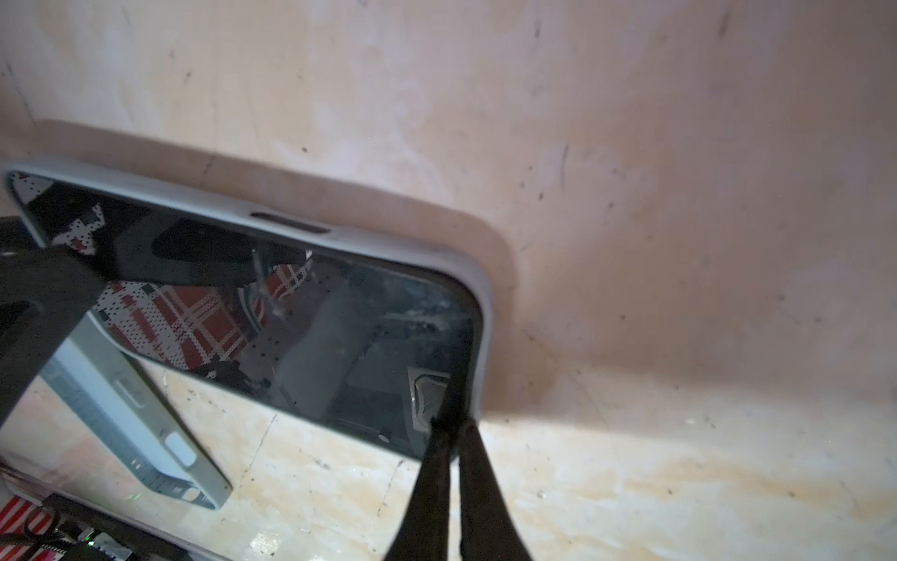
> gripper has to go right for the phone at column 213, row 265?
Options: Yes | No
No
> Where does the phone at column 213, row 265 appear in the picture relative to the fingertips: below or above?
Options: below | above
above
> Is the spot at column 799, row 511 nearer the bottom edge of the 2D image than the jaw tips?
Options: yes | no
yes
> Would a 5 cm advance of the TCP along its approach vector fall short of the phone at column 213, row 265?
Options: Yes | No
No
